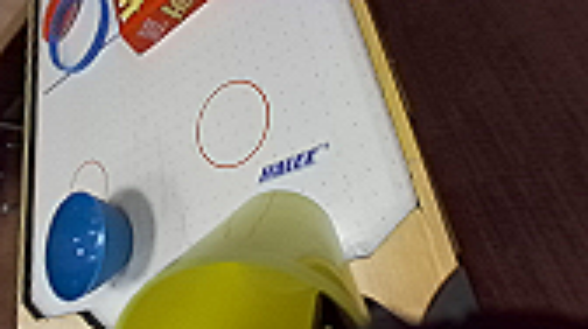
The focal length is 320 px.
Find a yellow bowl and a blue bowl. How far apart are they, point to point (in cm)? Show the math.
Yellow bowl: at (246, 281), depth ≈ 15.4 cm
Blue bowl: at (82, 246), depth ≈ 51.9 cm
Difference across the image ≈ 33.4 cm
Depth difference = 51.9 - 15.4 = 36.5 cm
Straight-line distance = √(difference across the image² + depth difference²) = √(33.4² + 36.5²) = 49.5 cm
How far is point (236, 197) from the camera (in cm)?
40.2
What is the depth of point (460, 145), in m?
0.971
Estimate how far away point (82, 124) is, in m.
0.630
